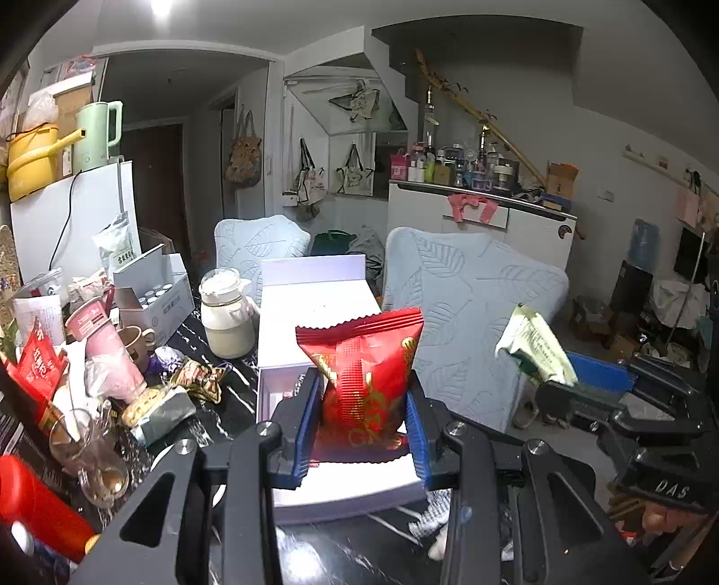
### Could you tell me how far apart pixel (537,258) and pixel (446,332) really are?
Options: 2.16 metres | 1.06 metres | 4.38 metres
1.06 metres

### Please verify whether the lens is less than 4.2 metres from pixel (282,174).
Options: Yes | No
Yes

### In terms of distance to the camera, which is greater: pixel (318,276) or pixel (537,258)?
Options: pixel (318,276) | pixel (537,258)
pixel (537,258)

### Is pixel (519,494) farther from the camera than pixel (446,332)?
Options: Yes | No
No

